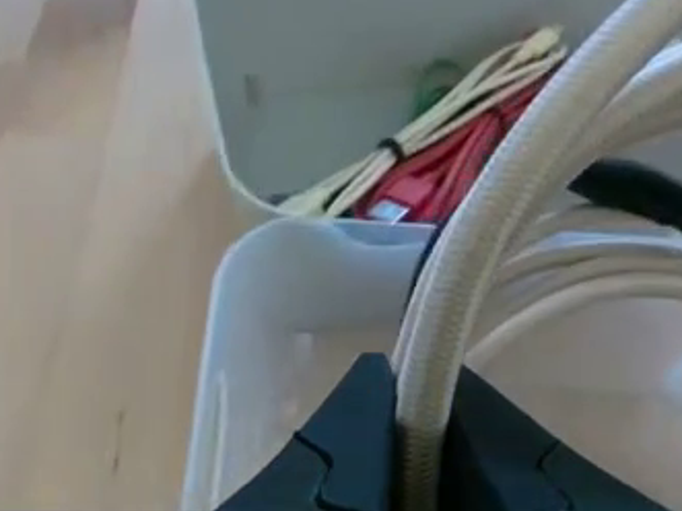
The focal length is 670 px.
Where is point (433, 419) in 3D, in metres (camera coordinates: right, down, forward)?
(0.011, 0.020, 0.081)

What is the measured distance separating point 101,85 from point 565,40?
0.748 feet

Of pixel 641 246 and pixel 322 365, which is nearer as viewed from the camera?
pixel 641 246

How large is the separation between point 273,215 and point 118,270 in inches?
3.84

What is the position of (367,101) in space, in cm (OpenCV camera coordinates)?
(1.3, -7.7, 33.8)

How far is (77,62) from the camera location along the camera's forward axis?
34.2cm

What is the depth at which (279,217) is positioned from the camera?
0.207m

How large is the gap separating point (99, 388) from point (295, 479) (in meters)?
0.199

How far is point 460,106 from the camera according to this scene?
0.288 metres

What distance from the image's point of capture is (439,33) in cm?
31.8

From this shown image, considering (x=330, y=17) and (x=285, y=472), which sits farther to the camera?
(x=330, y=17)

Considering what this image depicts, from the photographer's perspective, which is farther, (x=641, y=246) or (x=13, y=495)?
(x=13, y=495)

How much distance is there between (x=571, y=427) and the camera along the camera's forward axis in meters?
0.253

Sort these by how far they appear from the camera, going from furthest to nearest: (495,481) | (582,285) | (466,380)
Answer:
1. (582,285)
2. (466,380)
3. (495,481)

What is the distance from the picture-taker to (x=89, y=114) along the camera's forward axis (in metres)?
0.322

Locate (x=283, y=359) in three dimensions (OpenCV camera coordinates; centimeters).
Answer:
(-2.2, 3.9, 25.2)

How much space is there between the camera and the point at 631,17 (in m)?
0.077

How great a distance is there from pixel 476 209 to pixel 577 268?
0.277 feet

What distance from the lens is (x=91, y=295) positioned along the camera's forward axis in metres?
0.266

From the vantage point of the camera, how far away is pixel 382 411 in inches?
3.22

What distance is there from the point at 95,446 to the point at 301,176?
147mm

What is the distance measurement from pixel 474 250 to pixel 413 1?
24.6 cm

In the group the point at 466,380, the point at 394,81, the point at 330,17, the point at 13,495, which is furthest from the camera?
the point at 394,81
